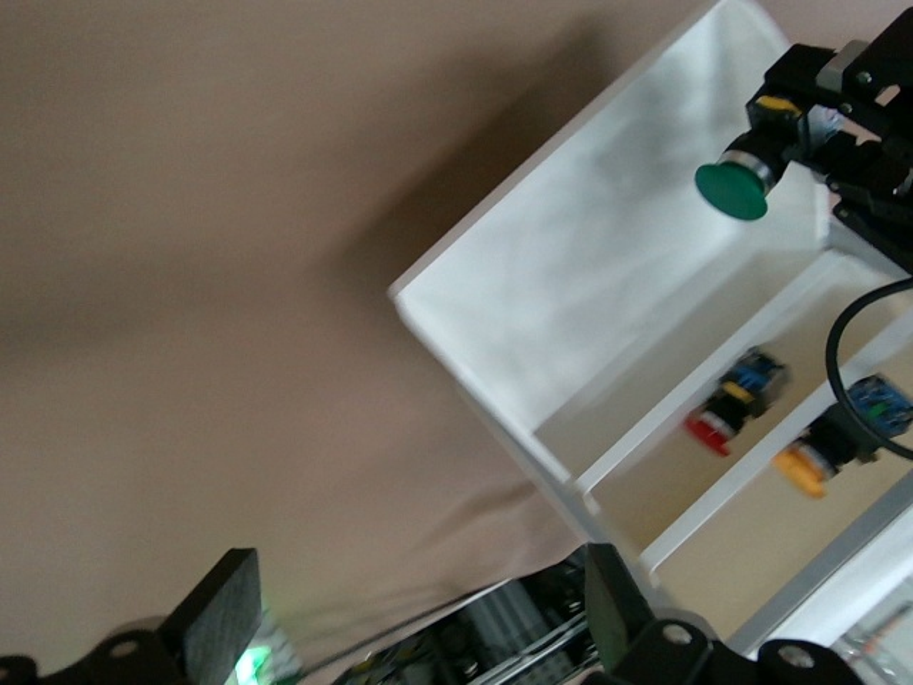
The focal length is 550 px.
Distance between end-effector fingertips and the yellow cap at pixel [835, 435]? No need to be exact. About 30 cm
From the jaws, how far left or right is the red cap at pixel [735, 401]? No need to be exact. 20 cm right
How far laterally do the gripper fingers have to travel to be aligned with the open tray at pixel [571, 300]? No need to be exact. 9 cm right
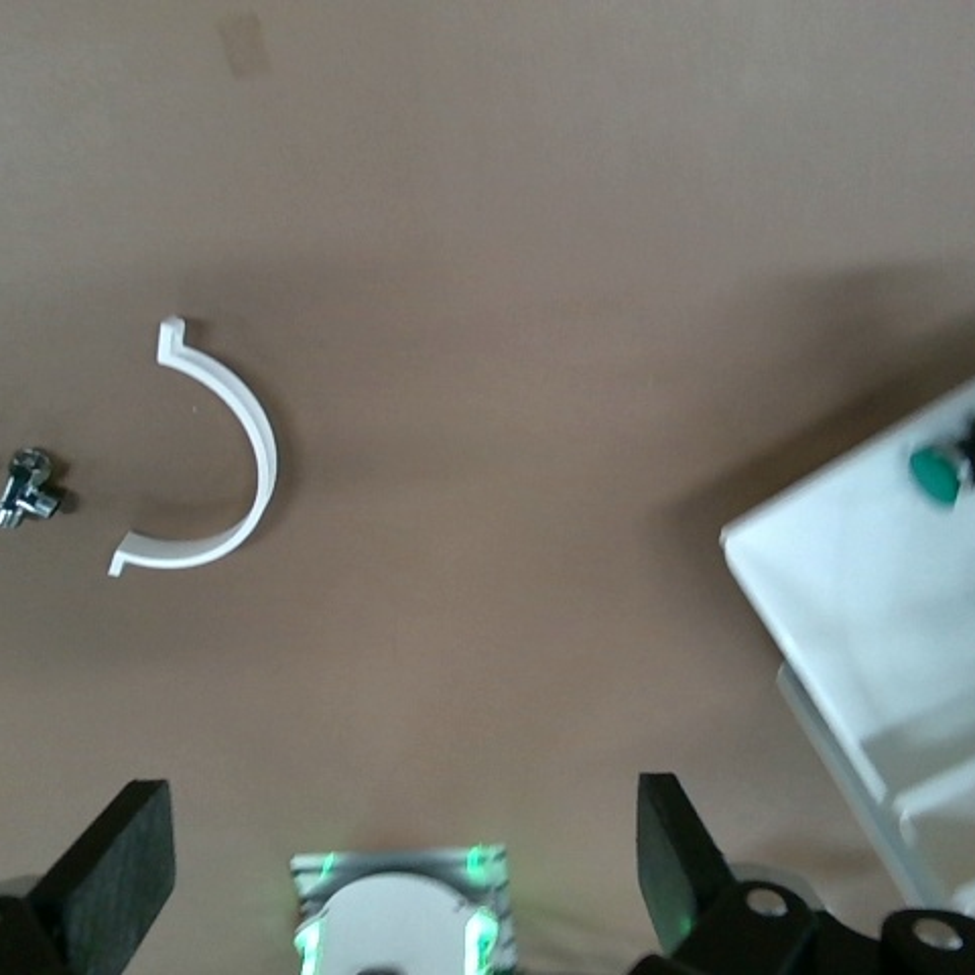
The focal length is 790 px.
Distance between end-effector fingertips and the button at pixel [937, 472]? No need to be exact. About 42 cm
